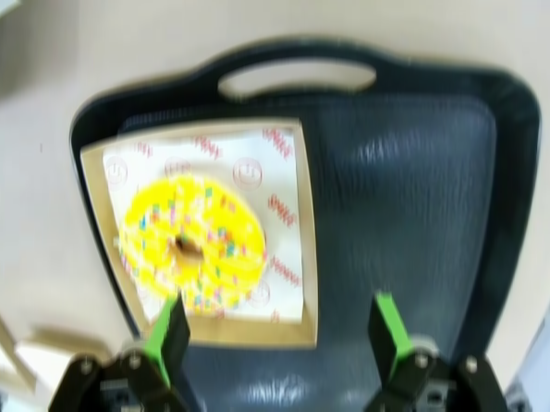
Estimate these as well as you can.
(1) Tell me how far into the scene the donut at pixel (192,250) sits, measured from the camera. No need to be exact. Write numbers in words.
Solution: twenty centimetres
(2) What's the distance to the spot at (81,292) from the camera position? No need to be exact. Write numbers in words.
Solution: twenty-seven centimetres
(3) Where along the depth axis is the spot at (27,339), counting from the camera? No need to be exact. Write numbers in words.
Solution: thirty centimetres
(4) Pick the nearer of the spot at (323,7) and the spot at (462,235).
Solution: the spot at (323,7)
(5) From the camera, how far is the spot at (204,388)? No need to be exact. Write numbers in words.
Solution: thirty centimetres
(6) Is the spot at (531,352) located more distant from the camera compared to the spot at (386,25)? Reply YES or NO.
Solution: YES
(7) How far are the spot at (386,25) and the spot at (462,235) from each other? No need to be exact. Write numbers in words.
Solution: fifteen centimetres
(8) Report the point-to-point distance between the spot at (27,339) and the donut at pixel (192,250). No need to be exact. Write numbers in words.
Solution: thirty centimetres
